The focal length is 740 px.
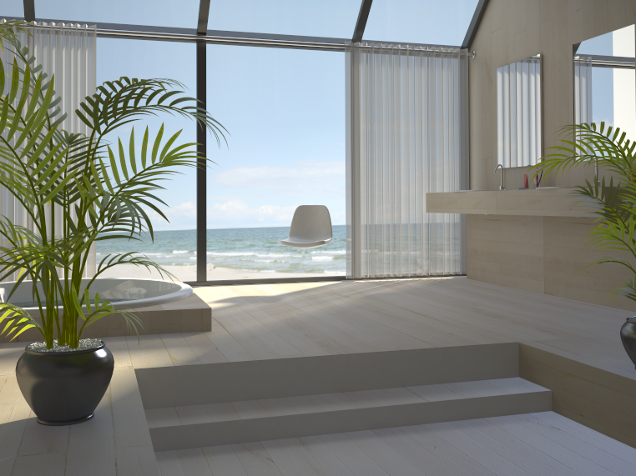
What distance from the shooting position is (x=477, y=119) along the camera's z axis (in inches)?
263

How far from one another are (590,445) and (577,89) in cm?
312

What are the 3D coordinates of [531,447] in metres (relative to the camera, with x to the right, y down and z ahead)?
(0.83, 0.81, 2.93)

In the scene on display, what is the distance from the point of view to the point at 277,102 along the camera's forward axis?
16.5 m

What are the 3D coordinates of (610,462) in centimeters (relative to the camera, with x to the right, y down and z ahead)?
(107, 82, 275)

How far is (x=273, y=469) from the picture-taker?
2710 millimetres

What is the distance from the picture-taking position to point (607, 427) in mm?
3051

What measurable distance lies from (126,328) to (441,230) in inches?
139

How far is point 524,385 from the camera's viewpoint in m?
3.51

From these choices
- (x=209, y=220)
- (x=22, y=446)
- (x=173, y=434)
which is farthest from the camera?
(x=209, y=220)

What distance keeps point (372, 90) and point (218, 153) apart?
10342 millimetres

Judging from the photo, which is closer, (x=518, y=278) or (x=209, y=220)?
(x=518, y=278)

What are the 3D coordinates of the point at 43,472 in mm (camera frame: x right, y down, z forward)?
(-706, 602, 1959)

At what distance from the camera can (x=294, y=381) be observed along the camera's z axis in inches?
132

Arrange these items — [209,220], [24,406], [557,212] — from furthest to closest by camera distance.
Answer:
1. [209,220]
2. [557,212]
3. [24,406]

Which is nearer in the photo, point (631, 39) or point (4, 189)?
point (631, 39)

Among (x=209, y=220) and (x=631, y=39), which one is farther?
(x=209, y=220)

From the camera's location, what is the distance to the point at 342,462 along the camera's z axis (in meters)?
2.78

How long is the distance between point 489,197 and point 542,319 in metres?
1.38

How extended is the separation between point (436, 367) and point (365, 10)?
374cm

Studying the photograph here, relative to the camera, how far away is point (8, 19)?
5.68 meters

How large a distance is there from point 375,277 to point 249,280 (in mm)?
1094

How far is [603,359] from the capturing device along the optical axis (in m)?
3.25
